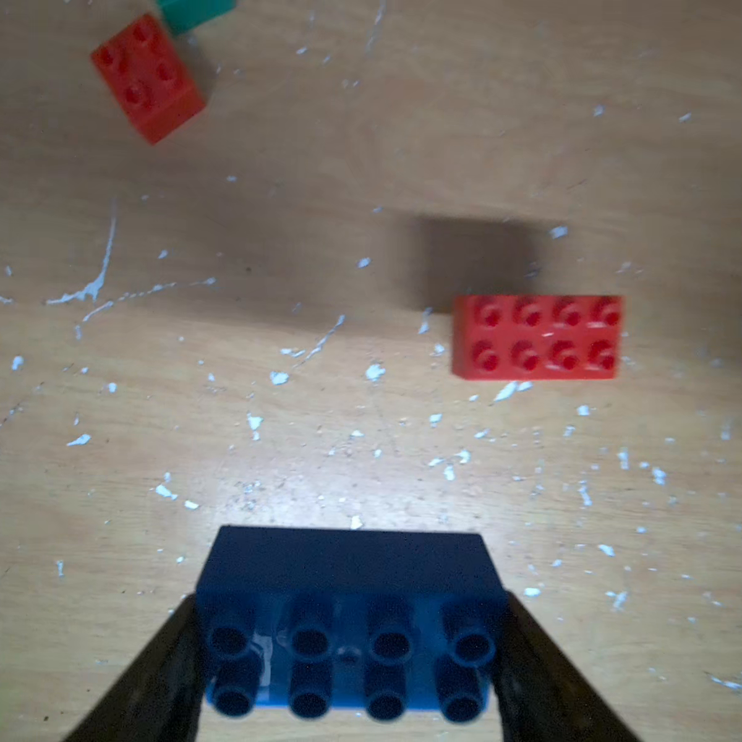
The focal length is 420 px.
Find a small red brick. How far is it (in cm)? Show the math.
Location: (146, 75)
Opposite edges: (116, 100), (180, 59)
Size in the image = sqrt((180 - 116)**2 + (100 - 59)**2) = 76 px
True size ~ 3.1 cm
Distance from the camera = focal length * true size / size in the image = 420 * 3.1 / 76 = 17.1 cm
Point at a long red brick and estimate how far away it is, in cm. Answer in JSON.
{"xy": [539, 338], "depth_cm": 16.1}
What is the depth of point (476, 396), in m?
0.224
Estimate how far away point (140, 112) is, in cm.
17.6
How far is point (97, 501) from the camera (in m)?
0.219
